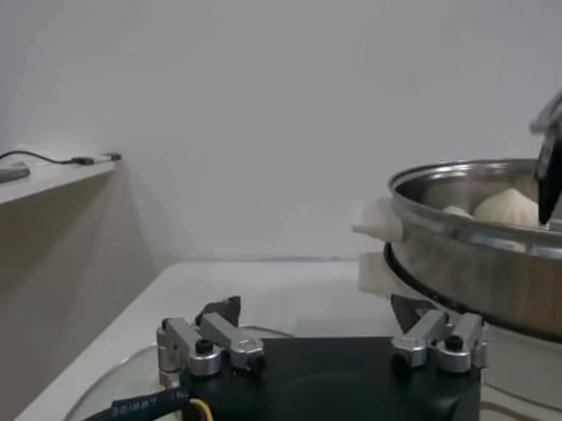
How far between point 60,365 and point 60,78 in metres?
0.653

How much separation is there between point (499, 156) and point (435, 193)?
309 millimetres

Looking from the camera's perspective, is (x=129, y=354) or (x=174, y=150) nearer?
(x=129, y=354)

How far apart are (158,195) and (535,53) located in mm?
710

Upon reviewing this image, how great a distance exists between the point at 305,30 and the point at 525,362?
1.895 feet

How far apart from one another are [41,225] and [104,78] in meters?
0.344

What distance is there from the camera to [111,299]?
2.736 feet

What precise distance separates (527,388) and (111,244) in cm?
76.1

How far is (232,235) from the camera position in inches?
29.68

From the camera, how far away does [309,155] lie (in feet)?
2.263

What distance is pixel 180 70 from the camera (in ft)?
2.251

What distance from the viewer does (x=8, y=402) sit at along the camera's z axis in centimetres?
96.3

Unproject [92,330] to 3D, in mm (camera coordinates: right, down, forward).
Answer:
(-427, 271, 862)

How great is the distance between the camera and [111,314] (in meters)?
0.842

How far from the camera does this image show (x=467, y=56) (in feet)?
1.979

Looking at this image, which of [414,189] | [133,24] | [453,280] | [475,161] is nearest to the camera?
[453,280]

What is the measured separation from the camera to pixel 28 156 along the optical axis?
68.4cm

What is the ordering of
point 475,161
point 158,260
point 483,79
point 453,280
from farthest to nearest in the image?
1. point 158,260
2. point 483,79
3. point 475,161
4. point 453,280

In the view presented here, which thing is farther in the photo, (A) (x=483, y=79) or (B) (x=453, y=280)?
(A) (x=483, y=79)

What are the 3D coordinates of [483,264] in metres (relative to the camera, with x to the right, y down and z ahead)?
(0.137, 0.037, 0.247)

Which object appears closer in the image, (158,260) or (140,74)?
(140,74)

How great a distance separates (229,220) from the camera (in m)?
0.747

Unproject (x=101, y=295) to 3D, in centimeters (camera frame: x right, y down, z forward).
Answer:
(-39.3, 18.7, 83.5)
